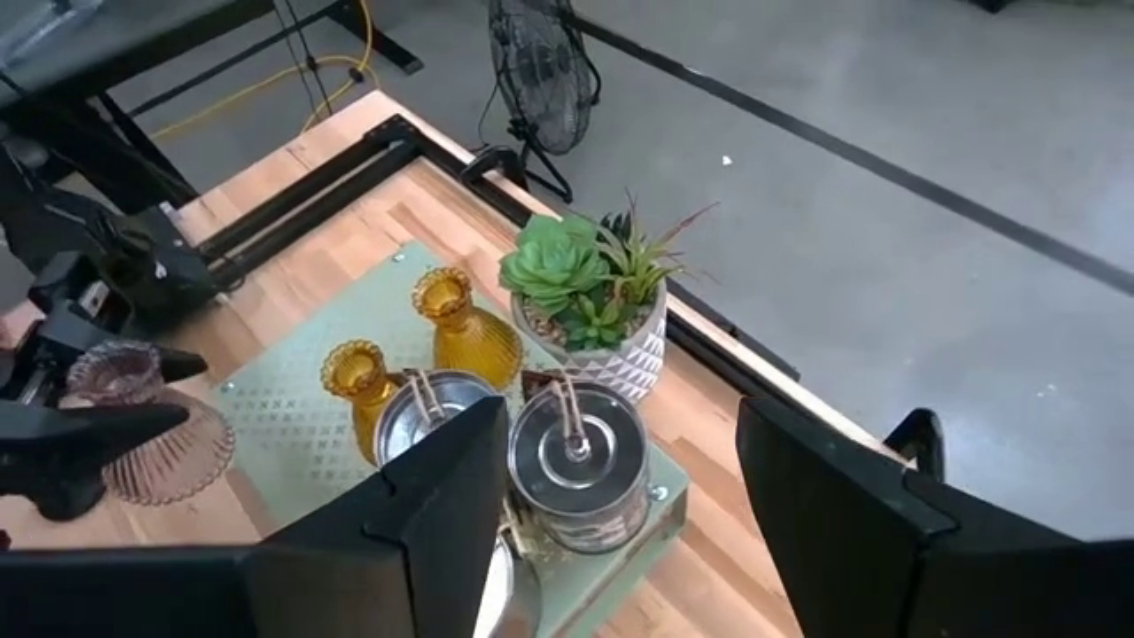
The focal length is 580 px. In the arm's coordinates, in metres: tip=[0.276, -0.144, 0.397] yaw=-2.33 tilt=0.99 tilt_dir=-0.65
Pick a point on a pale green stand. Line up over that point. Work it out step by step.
Pale green stand: pixel (302, 461)
Where the gripper would land: below the picture
Gap right in the picture: about -0.255 m
Gap up in the picture: about 0.109 m
Picture right, in the arm's axes = (cos(yaw), sin(yaw)) = (cos(-2.33), sin(-2.33)) = (-0.688, -0.725)
Picture up, in the arm's axes = (-sin(yaw), cos(yaw)) = (0.725, -0.688)
Move = gap right * picture right + gap up * picture up = -0.255 * (-0.688, -0.725) + 0.109 * (0.725, -0.688) = (0.254, 0.110) m
Goal = tip + move = (0.276, -0.144) + (0.254, 0.110) = (0.530, -0.034) m
Distance to move = sqrt(0.254^2 + 0.110^2) = 0.277 m
Lined up before moving (within 0.02 m)? 0.277 >= 0.02, so no
